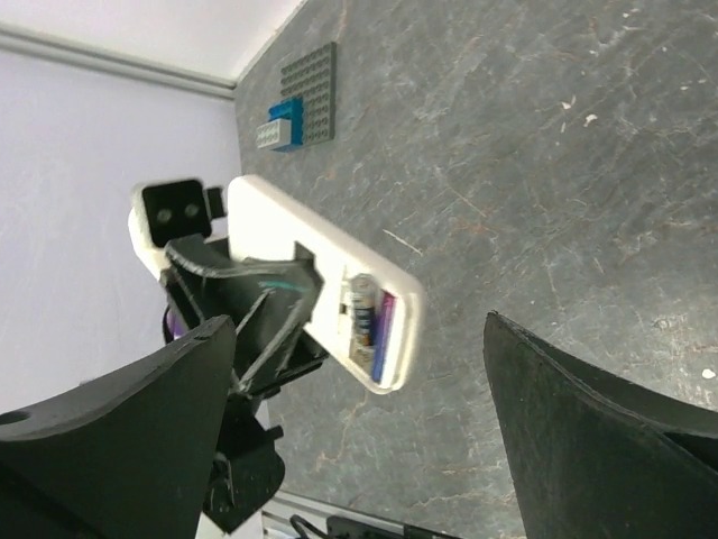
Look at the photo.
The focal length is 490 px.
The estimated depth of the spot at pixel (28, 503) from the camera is 2.3 in.
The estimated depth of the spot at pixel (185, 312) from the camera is 11.0 in.
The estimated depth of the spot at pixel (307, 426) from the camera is 27.7 in.
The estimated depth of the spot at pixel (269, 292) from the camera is 9.1 in.
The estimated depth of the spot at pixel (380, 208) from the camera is 22.6 in.
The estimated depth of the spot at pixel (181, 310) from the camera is 11.0 in.
